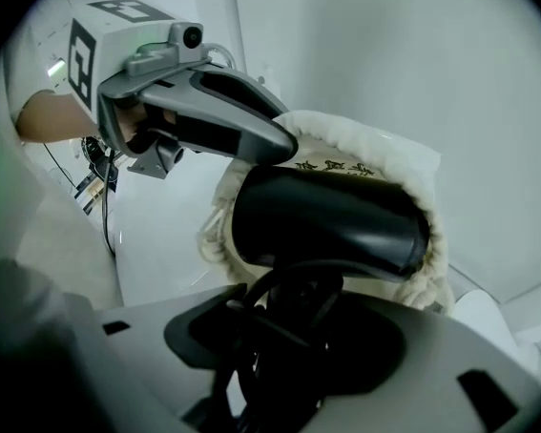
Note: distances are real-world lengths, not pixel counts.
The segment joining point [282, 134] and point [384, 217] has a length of 8 cm.
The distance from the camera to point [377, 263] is 8 cm.
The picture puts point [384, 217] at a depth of 8 cm.
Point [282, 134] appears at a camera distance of 8 cm.
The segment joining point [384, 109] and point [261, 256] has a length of 49 cm.
